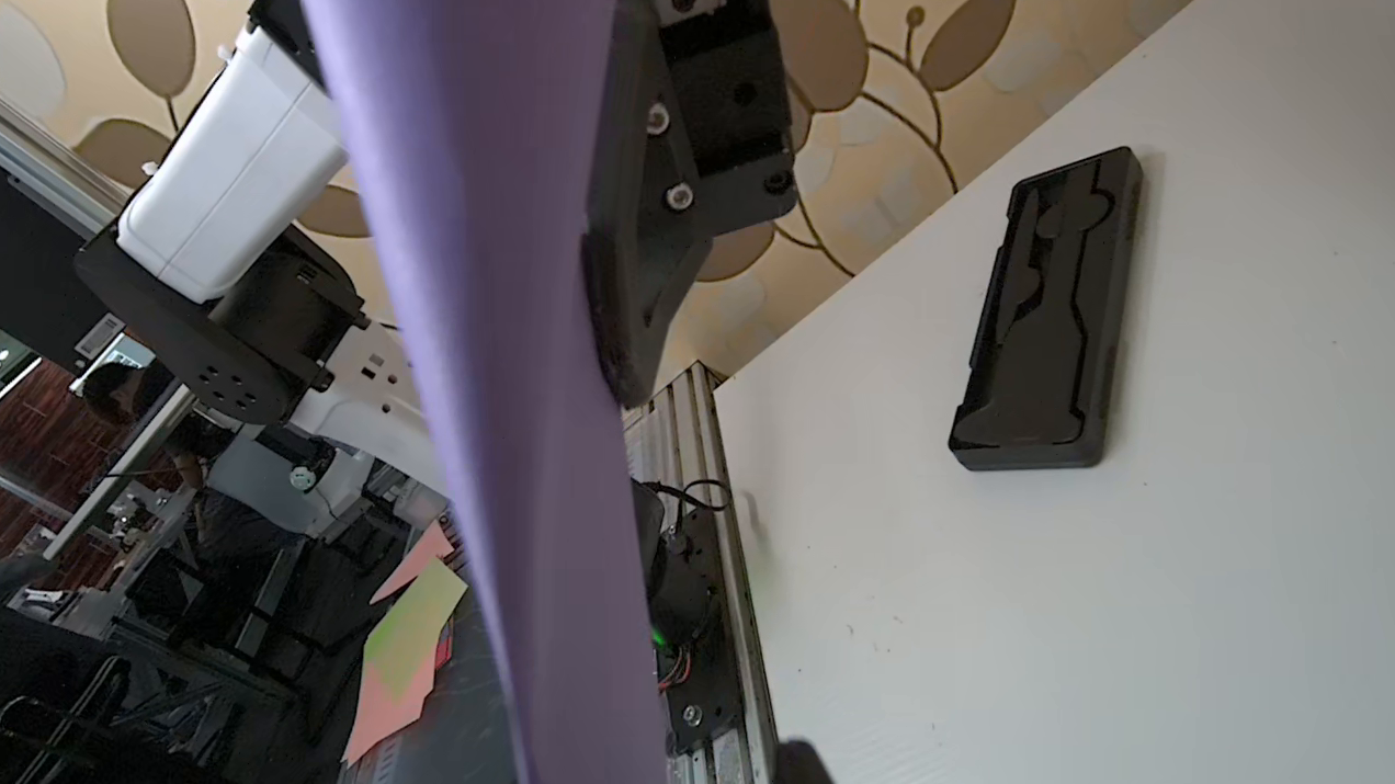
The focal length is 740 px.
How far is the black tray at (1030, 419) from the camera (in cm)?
50.1
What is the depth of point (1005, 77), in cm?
72.2
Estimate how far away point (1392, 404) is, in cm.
35.5
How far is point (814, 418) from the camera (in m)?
0.665
